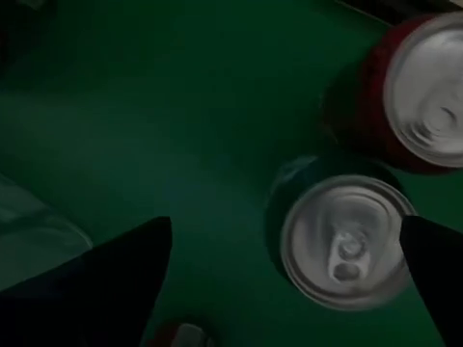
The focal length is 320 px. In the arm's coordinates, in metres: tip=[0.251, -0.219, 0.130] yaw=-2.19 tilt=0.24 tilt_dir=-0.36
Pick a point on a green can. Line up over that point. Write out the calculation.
Green can: pixel (338, 208)
Going straight down, the gripper lands at: (273, 176)
Gap right in the picture: about 0.024 m
Gap up in the picture: about 0.002 m
Picture right, in the arm's axes = (cos(yaw), sin(yaw)) = (cos(-2.19), sin(-2.19)) = (-0.580, -0.814)
Picture up, in the arm's axes = (-sin(yaw), cos(yaw)) = (0.814, -0.580)
Move = gap right * picture right + gap up * picture up = 0.024 * (-0.580, -0.814) + 0.002 * (0.814, -0.580) = (-0.012, -0.021) m
New position = tip + move = (0.251, -0.219) + (-0.012, -0.021) = (0.239, -0.240) m
Length of the move = sqrt((-0.012)^2 + (-0.021)^2) = 0.024 m
Lined up before moving (within 0.02 m)? 0.024 >= 0.02, so no
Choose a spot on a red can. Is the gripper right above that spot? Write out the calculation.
Red can: pixel (443, 114)
Going straight down, the gripper lands at: (273, 176)
Gap right in the picture: about 0.062 m
Gap up in the picture: about 0.041 m
Picture right, in the arm's axes = (cos(yaw), sin(yaw)) = (cos(-2.19), sin(-2.19)) = (-0.580, -0.814)
Picture up, in the arm's axes = (-sin(yaw), cos(yaw)) = (0.814, -0.580)
Move = gap right * picture right + gap up * picture up = 0.062 * (-0.580, -0.814) + 0.041 * (0.814, -0.580) = (-0.003, -0.074) m
New position = tip + move = (0.251, -0.219) + (-0.003, -0.074) = (0.248, -0.293) m
Length of the move = sqrt((-0.003)^2 + (-0.074)^2) = 0.074 m
Lined up (within 0.02 m)? 0.074 >= 0.02, so no
